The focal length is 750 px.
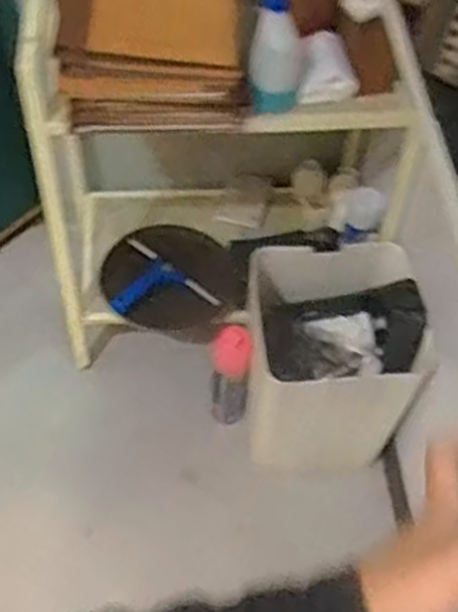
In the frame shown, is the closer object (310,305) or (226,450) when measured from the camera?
(310,305)

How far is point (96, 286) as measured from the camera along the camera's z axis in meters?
1.467

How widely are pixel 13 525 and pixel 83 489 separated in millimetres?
169

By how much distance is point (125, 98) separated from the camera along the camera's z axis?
1058 millimetres

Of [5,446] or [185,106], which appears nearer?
[185,106]

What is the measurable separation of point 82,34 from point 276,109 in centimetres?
29.7

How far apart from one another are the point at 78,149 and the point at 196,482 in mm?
703

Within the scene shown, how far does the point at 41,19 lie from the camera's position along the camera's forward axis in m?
1.050

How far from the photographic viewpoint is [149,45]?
44.26 inches

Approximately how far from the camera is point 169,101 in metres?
1.077

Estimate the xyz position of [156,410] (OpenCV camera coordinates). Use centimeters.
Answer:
(-15.0, 21.5, 154.3)

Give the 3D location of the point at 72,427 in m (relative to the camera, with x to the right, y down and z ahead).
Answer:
(-0.331, 0.257, 1.581)

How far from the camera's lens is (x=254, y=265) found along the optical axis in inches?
50.14

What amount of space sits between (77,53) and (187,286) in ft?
1.998

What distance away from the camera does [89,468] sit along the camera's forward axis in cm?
156.2

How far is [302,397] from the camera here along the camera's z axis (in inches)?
46.94

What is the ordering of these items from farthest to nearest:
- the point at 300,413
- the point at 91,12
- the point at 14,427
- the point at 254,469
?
the point at 14,427 > the point at 254,469 > the point at 300,413 > the point at 91,12

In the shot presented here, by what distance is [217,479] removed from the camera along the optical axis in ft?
4.867

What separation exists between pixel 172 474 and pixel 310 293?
0.497 meters

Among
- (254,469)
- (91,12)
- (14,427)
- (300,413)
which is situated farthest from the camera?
(14,427)

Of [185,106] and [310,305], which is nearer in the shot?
[185,106]

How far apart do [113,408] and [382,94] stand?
32.74 inches

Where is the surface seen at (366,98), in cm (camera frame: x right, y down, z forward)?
(20.6, -31.1, 112.6)
